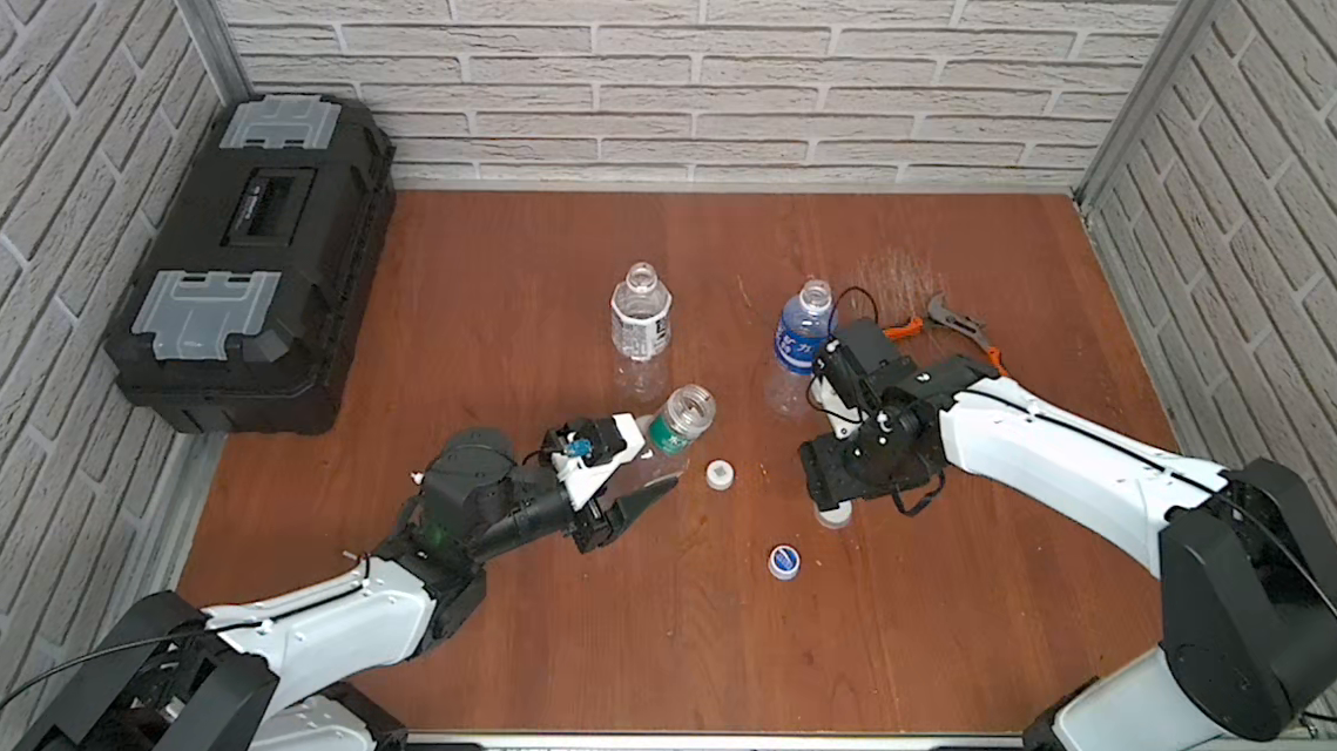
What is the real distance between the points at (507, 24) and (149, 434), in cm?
63.7
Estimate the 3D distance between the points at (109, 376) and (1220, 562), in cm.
95.9
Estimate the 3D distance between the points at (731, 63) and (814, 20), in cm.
11.8
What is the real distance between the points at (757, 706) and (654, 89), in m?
0.75
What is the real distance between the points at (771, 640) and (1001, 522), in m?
0.29
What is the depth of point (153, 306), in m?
0.87
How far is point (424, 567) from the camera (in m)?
0.66
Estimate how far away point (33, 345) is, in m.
0.77
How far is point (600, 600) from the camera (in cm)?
86.6
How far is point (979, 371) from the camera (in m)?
0.65
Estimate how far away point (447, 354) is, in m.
1.04
